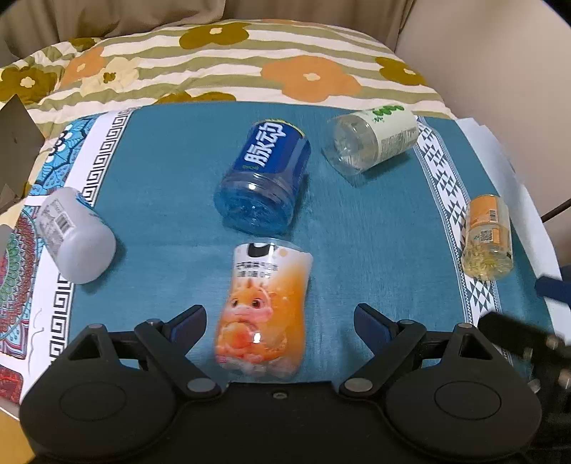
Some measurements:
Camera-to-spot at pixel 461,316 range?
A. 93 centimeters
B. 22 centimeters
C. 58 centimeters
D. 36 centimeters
B. 22 centimeters
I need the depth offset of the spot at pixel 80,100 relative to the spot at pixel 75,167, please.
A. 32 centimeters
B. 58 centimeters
A. 32 centimeters
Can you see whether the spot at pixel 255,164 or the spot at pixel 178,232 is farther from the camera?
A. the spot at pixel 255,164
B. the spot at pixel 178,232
B. the spot at pixel 178,232
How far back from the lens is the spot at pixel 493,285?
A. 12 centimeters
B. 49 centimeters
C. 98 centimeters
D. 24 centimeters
D. 24 centimeters
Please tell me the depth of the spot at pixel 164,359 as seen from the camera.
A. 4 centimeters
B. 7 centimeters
B. 7 centimeters
